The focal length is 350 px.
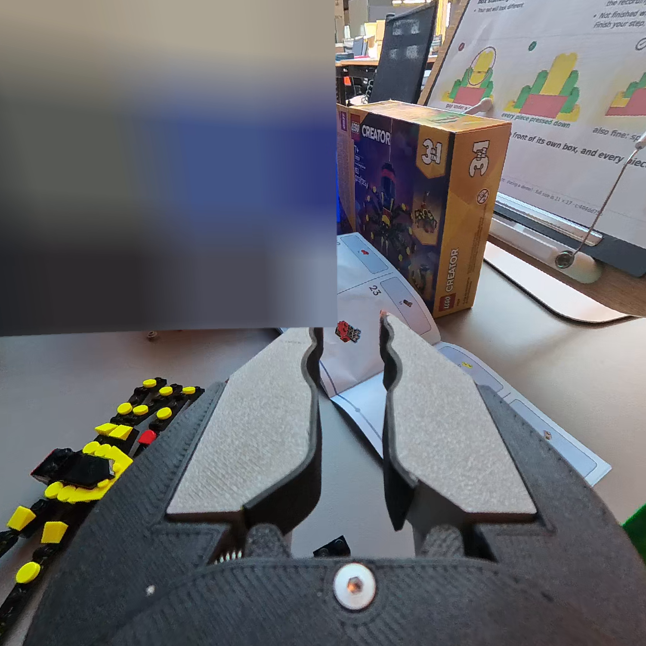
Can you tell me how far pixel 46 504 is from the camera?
0.607ft

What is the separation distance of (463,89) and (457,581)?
407 mm

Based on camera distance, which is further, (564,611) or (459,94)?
(459,94)

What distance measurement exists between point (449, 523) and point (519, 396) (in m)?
0.188

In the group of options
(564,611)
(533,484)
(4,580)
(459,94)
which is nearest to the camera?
(564,611)

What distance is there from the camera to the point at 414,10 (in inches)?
54.13

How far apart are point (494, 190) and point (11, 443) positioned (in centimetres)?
36.3

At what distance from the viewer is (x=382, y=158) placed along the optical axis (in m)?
0.296

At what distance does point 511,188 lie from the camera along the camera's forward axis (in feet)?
0.904

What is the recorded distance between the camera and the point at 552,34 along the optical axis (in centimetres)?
26.4

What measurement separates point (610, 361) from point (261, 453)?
27.4 centimetres

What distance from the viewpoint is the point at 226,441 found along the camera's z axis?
0.077m

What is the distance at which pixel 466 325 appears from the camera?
0.284 meters

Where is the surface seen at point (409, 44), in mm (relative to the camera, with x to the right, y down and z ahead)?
(345, -1061, 1399)

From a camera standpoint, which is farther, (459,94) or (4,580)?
(459,94)

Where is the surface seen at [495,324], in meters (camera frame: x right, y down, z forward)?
(0.147, 0.003, 0.281)

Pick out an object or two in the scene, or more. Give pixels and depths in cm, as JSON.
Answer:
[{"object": "slanted instruction board", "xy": [610, 91], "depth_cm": 22.3}, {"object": "part-built spider", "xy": [82, 471], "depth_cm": 18.5}, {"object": "booklet", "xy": [360, 350], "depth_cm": 25.2}]

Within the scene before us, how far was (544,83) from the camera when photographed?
26.5 cm
